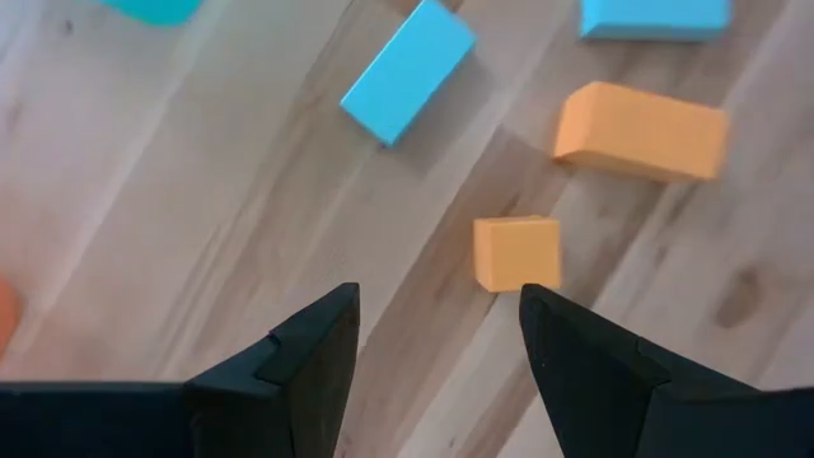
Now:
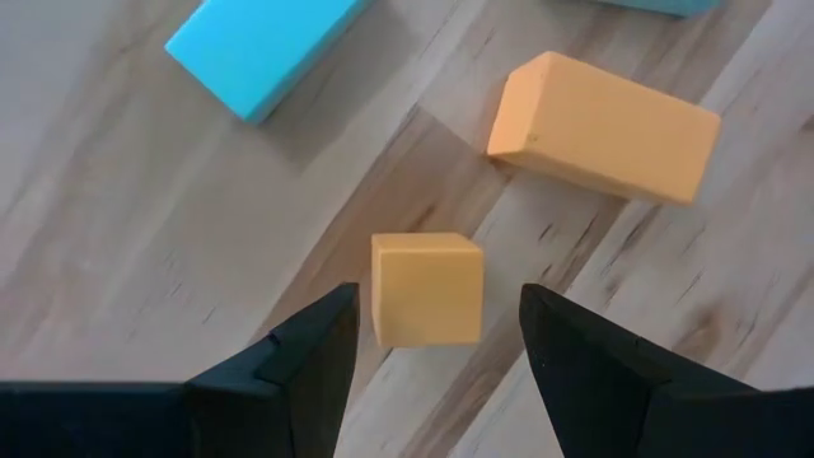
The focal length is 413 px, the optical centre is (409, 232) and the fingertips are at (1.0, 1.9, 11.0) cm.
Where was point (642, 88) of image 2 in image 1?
[667, 99]
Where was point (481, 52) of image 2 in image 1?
[544, 86]
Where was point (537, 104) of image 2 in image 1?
[589, 118]
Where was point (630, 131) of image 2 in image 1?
[659, 131]
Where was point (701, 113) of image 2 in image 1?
[711, 113]
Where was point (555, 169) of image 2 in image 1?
[605, 162]
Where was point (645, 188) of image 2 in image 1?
[674, 170]
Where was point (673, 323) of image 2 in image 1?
[719, 281]
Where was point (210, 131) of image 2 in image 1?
[362, 155]
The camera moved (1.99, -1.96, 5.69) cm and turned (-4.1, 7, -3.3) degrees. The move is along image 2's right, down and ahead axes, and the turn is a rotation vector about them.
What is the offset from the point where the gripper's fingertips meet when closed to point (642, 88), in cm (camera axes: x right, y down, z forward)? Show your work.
Match in image 1: (667, 99)
Lens distortion: small
Corrected for the turn = (667, 99) rotated by (4.1, -7, 3.3) degrees = (614, 89)
Shift in x = 614 − 642 = -28 px
Pixels from centre = 614 − 409 = 205 px
Depth = (focal length × move right − pixels from centre × move ahead) / shift = (413 × 1.99 − 205 × 5.69) / (-28) = (821.87 − 1166.45) / (-28) = -344.58 / (-28) = 12.3 cm
Right of the camera = (x − centre x) × depth / focal length = (642 − 409) × 12.3 / 413 = 6.9 cm
Down from the camera = (y − centre y) × depth / focal length = (88 − 232) × 12.3 / 413 = -4.3 cm
From the fingertips = (right, down, depth) − fingertips = (6.9, -4.3, 12.3) − (1.0, 1.9, 11.0) = (5.9, -6.2, 1.3) cm
Would the fingertips close on that exact spot? no
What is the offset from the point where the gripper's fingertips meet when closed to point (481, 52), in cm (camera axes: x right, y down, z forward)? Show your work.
Match in image 1: (544, 86)
Lens distortion: small
Corrected for the turn = (544, 86) rotated by (4.1, -7, 3.3) degrees = (502, 64)
Shift in x = 502 − 481 = 21 px
Pixels from centre = 502 − 409 = 93 px
Depth = (focal length × move right − pixels from centre × move ahead) / shift = (413 × 1.99 − 93 × 5.69) / 21 = (821.87 − 529.17) / 21 = 292.7 / 21 = 13.9 cm
Right of the camera = (x − centre x) × depth / focal length = (481 − 409) × 13.9 / 413 = 2.4 cm
Down from the camera = (y − centre y) × depth / focal length = (52 − 232) × 13.9 / 413 = -6.1 cm
From the fingertips = (right, down, depth) − fingertips = (2.4, -6.1, 13.9) − (1.0, 1.9, 11.0) = (1.4, -8.0, 2.9) cm
Would the fingertips close on that exact spot? no
